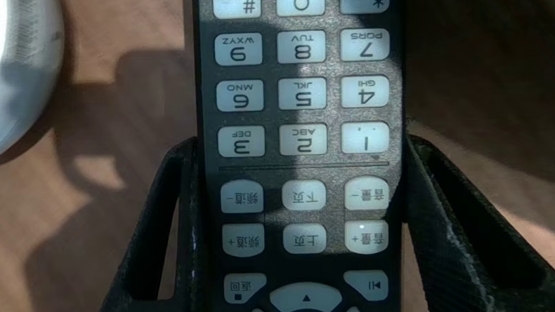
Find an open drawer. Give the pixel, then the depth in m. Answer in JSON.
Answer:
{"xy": [109, 227], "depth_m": 0.161}

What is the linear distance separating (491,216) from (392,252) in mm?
24

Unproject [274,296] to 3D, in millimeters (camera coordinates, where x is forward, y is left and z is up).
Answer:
(106, 1, -32)

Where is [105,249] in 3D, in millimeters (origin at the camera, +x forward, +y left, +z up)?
(161, 63, -35)

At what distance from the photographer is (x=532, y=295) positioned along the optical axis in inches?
2.99

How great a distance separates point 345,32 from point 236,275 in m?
0.060

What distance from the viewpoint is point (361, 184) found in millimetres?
104

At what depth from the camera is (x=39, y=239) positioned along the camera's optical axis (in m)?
0.158

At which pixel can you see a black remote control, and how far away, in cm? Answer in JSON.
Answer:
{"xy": [301, 38], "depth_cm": 9.9}

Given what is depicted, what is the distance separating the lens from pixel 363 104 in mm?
102

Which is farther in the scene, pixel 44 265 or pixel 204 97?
pixel 44 265

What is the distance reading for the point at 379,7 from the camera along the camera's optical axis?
100 mm

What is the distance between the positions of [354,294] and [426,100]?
0.084m

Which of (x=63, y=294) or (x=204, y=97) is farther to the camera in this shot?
(x=63, y=294)

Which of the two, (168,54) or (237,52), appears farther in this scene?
(168,54)

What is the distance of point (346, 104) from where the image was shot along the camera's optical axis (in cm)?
10.2

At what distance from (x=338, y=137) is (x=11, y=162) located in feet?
0.407

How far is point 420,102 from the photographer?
16.6 cm

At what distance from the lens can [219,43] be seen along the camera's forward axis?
9.8 cm
